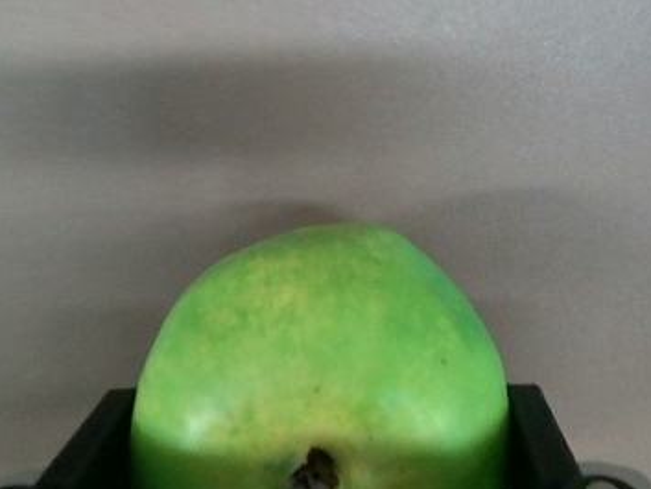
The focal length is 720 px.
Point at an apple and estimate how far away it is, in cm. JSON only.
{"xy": [319, 436], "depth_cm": 12.2}
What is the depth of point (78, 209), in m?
0.215
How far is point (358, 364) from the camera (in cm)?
12.6
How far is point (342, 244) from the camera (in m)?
0.152
